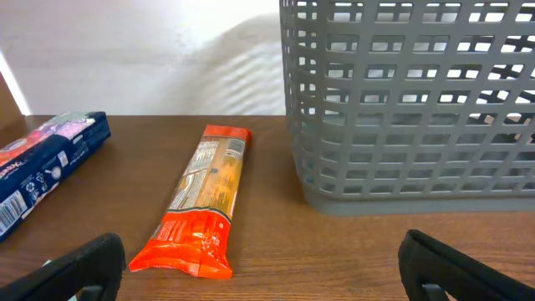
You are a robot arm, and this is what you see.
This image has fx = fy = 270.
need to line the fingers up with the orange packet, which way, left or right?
left
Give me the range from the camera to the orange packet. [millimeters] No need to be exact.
about 264 millimetres
